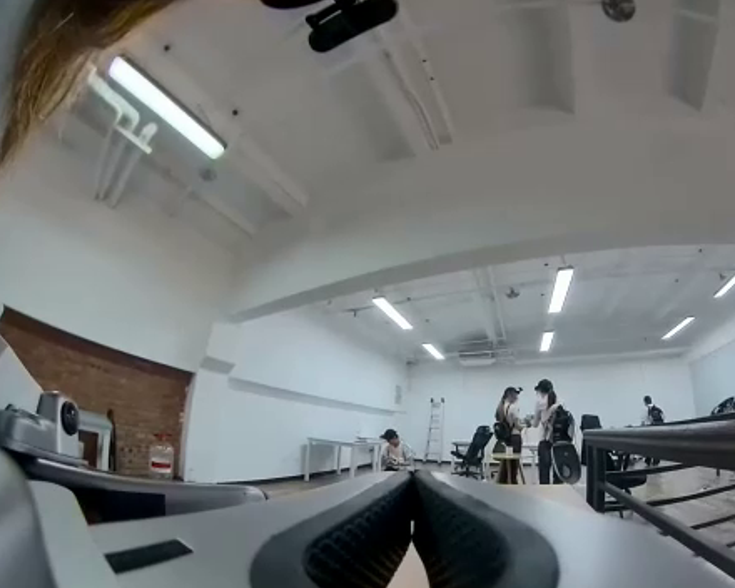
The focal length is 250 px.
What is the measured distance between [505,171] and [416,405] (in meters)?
5.598

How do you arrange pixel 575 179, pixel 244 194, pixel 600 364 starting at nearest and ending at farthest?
pixel 575 179 < pixel 244 194 < pixel 600 364

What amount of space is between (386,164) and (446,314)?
130.61 inches

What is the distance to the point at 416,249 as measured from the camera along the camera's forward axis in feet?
6.092

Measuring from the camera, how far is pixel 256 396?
333.2cm

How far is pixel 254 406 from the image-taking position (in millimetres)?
3268

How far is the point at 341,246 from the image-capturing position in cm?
231.3

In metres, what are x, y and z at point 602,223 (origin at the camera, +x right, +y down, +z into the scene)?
(1.445, -0.532, 1.205)

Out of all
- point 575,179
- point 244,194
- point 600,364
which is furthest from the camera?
point 600,364

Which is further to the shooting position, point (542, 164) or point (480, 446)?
point (480, 446)

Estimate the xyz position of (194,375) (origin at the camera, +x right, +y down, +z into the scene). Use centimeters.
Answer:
(-210.8, 87.5, 271.1)

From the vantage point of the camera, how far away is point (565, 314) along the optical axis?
424.7cm

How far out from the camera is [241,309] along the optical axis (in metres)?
2.846

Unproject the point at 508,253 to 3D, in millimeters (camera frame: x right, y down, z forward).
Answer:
(938, -308, 1559)

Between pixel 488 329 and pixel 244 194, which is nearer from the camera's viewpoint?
pixel 244 194

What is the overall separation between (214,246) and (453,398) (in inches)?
220.42

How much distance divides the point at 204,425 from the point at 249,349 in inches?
45.04

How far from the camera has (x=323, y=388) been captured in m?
4.277

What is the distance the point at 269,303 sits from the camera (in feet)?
8.551

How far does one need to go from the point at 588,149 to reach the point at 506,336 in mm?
4762

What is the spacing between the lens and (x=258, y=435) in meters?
3.177

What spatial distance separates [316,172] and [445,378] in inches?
204.35

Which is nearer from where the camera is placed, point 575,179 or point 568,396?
point 575,179
